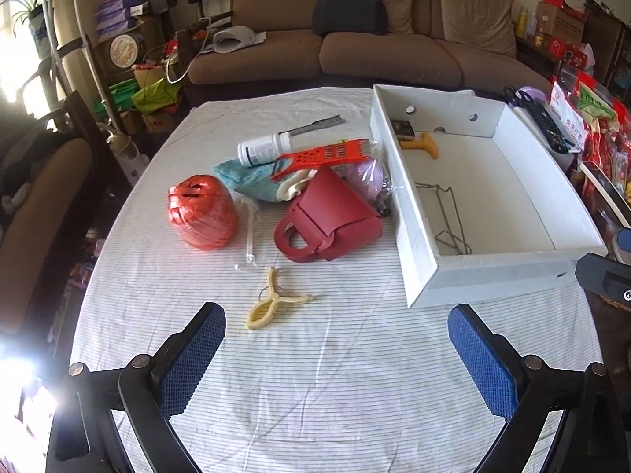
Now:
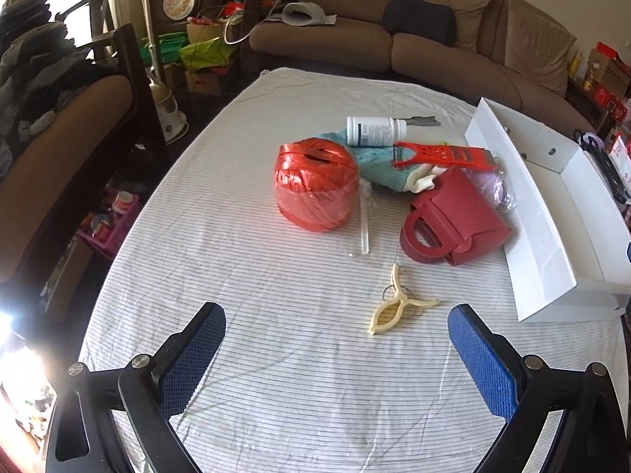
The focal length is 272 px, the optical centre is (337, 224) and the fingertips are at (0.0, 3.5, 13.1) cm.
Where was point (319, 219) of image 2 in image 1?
[203, 241]
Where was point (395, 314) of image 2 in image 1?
[267, 311]
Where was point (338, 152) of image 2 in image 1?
[209, 183]
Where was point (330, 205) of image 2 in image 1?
[206, 229]
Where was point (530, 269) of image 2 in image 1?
[409, 254]
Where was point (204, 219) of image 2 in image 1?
[138, 255]
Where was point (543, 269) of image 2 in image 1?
[415, 253]
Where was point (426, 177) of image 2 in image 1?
[296, 183]
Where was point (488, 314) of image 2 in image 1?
[373, 303]
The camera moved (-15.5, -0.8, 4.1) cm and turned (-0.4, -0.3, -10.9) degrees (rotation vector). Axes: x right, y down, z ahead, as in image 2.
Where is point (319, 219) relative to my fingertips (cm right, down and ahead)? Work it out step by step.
Match in image 1: (203, 241)
Lens distortion: too large to triangulate
Depth ≈ 28.5 cm
Right of the camera = (x - centre x) * depth / focal length = (319 - 337) * 28.5 / 272 = -1.9 cm
Down from the camera = (y - centre y) * depth / focal length = (219 - 224) * 28.5 / 272 = -0.5 cm
From the fingertips = (right, down, depth) - fingertips = (-1.9, -0.5, 28.5) - (0.0, 3.5, 13.1) = (-1.9, -4.0, 15.4) cm
Between the fingers? no
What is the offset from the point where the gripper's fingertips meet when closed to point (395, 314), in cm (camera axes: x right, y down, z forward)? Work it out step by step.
Match in image 1: (267, 311)
Lens distortion: small
Without the rotation = (267, 311) rotated by (0.4, 0.3, 10.9) degrees = (254, 294)
Disparity in x = 254 - 395 = -141 px
Pixels from centre = 254 - 337 = -83 px
Depth = (focal length * move right - pixels from centre * move ahead) / disparity = (272 * (-15.5) - (-83) * 4.1) / (-141) = (-4216 - (-340.3)) / (-141) = -3875.7 / (-141) = 27.5 cm
Right of the camera ≈ 6.2 cm
Down from the camera ≈ 9.7 cm
From the fingertips = (right, down, depth) - fingertips = (6.2, 9.7, 27.5) - (0.0, 3.5, 13.1) = (6.2, 6.2, 14.4) cm
Between the fingers? no
